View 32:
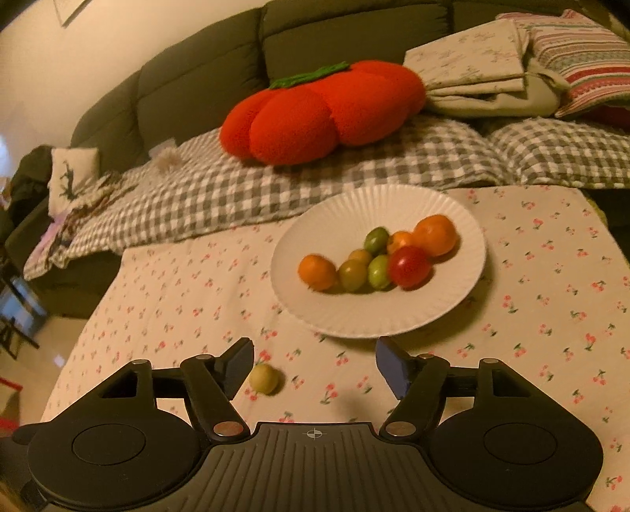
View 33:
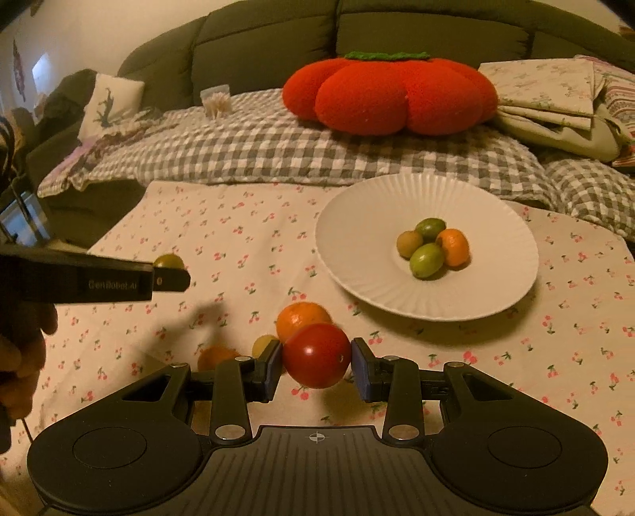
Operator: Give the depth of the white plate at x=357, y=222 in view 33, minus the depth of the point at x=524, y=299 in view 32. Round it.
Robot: 0.07 m
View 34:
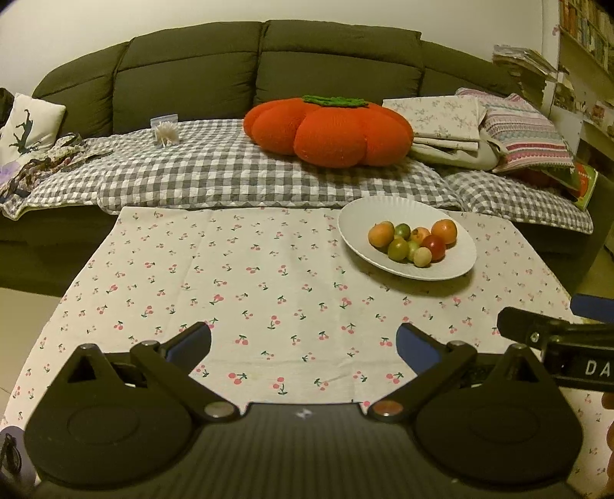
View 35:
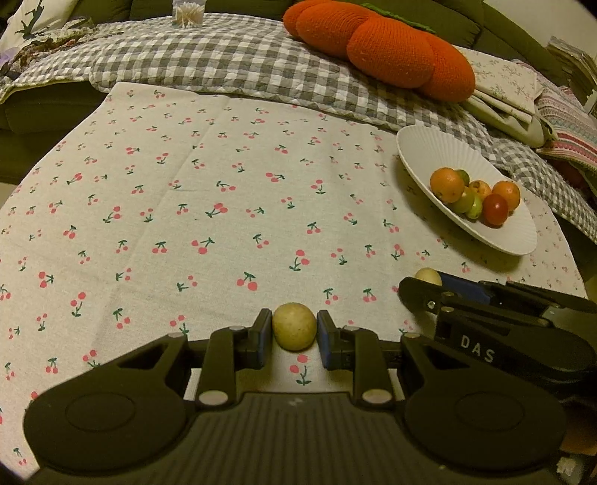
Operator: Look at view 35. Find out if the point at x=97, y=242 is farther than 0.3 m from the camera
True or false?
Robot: false
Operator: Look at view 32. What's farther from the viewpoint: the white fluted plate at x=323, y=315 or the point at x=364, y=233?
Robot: the point at x=364, y=233
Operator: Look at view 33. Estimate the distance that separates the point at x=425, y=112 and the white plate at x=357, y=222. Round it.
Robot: about 0.18 m
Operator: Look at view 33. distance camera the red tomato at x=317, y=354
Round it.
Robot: about 0.12 m
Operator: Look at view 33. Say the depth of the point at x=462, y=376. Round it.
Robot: about 0.08 m
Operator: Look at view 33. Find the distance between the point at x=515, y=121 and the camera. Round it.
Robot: about 0.39 m
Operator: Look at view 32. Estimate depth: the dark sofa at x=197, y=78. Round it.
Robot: about 0.77 m
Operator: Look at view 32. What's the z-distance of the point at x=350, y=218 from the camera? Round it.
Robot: about 0.34 m
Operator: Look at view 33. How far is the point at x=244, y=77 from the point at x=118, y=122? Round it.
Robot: about 0.60 m
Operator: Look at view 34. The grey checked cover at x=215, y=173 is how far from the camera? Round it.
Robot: about 0.48 m
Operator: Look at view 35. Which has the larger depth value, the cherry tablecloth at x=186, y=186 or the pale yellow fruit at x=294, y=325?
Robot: the cherry tablecloth
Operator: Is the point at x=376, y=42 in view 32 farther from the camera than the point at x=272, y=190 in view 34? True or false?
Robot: true
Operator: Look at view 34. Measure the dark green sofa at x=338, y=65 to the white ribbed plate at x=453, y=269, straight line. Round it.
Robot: about 0.81 m
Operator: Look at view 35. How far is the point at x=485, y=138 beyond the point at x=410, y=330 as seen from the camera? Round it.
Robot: about 0.20 m
